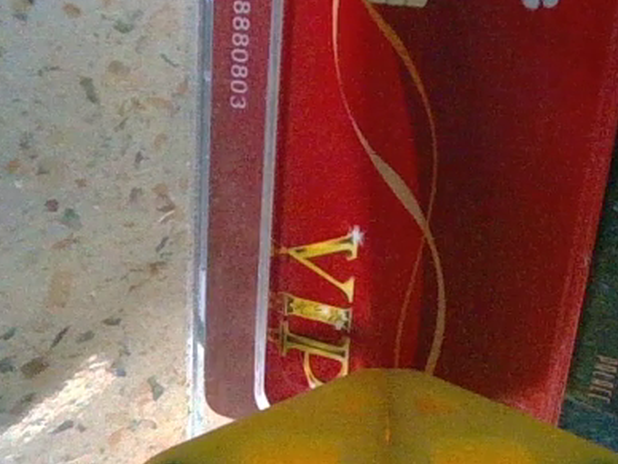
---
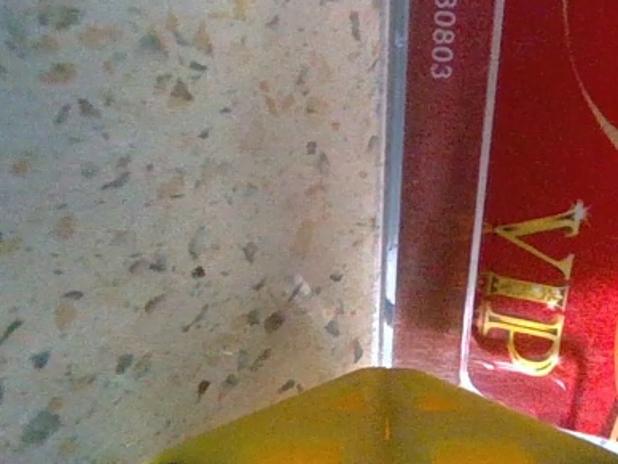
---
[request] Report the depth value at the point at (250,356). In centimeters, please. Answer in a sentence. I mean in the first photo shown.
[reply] The camera is separated from the point at (250,356) by 10.6 centimeters.
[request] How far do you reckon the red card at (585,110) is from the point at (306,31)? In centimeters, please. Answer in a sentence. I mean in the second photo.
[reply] The distance from the red card at (585,110) to the point at (306,31) is 3.6 centimeters.
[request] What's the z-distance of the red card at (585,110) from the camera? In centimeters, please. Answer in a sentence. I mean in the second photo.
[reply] From the look of it, the red card at (585,110) is 7.4 centimeters from the camera.
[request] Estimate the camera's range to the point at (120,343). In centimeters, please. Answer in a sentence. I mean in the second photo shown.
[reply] The depth of the point at (120,343) is 6.7 centimeters.
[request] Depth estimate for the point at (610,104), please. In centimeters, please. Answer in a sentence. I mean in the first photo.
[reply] Seen from the camera, the point at (610,104) lies at a depth of 7.2 centimeters.
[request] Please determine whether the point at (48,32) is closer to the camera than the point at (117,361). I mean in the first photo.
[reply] Yes.
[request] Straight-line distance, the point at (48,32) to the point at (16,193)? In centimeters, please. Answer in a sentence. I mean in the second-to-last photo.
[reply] The segment joining the point at (48,32) and the point at (16,193) has a length of 2.1 centimeters.
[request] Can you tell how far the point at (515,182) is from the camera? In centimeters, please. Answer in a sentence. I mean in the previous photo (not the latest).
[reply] In camera coordinates, the point at (515,182) has a depth of 7.9 centimeters.
